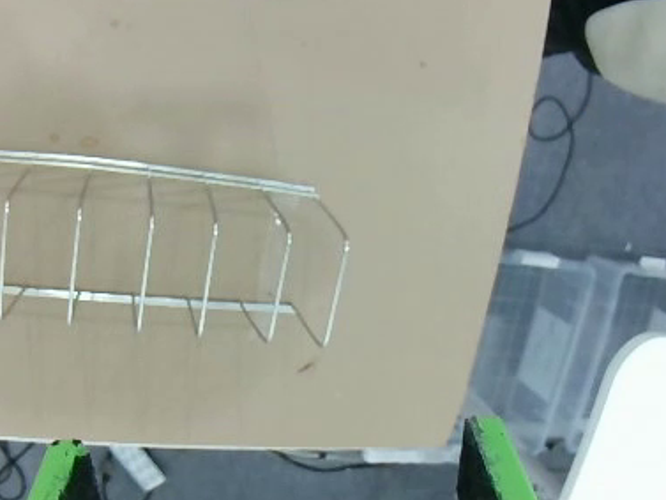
Tell me if the spot at x=278, y=75 is nearer to the camera than 40 inches. (yes/no) Answer: yes
what is distance of the spot at x=310, y=327 to the camera
Reply in plain English. Answer: The camera is separated from the spot at x=310, y=327 by 18.3 inches.
Estimate how far from the lens the spot at x=380, y=285 is. Reply in plain English. Answer: The camera is separated from the spot at x=380, y=285 by 18.6 inches.
Looking at this photo, is the spot at x=375, y=264 or the spot at x=161, y=75 farther from where the picture was taken? Reply in plain English. Answer: As for the spot at x=375, y=264 and the spot at x=161, y=75, the farther away is the spot at x=375, y=264.
Is the spot at x=265, y=497 in excess of 30 inches from the lens? (yes/no) Answer: yes
Could you estimate how far the spot at x=168, y=417 is from the camera? Reply in plain English. Answer: Seen from the camera, the spot at x=168, y=417 lies at a depth of 17.8 inches.
